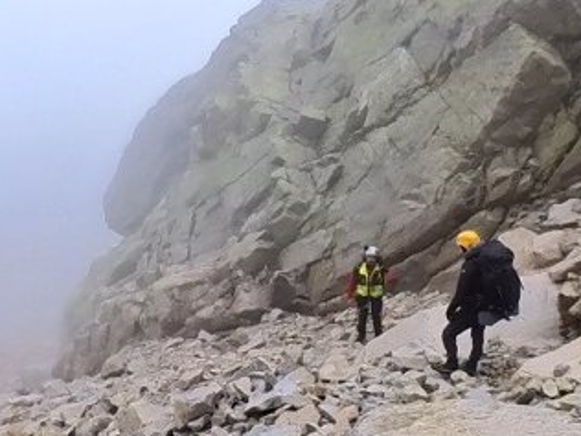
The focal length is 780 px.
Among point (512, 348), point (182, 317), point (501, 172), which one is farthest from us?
point (182, 317)

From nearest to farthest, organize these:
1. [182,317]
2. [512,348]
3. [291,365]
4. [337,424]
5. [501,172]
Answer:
[337,424], [512,348], [291,365], [501,172], [182,317]

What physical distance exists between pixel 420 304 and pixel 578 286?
621cm

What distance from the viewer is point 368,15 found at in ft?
111

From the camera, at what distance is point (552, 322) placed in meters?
15.5

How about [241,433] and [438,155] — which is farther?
[438,155]

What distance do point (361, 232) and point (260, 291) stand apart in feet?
13.4

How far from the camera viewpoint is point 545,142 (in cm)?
2389

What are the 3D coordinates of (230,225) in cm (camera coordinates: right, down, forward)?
(-229, 26, 3155)

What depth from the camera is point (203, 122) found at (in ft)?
129

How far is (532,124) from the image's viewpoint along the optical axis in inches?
949

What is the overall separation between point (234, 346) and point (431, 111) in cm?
1009

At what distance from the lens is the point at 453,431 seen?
8.69 meters

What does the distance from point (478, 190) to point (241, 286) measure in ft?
29.5

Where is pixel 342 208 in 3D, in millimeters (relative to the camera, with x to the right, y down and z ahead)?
(1832, -323, 26981)

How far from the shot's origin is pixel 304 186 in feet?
95.2

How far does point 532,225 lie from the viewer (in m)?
22.4

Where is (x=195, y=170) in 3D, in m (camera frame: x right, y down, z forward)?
(-4.43, -2.33, 38.05)

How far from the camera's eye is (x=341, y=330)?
22660 mm

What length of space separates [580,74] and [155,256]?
67.0ft

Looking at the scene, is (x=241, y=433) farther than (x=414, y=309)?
No

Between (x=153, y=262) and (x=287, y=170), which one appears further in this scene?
(x=153, y=262)

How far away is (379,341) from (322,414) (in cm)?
594
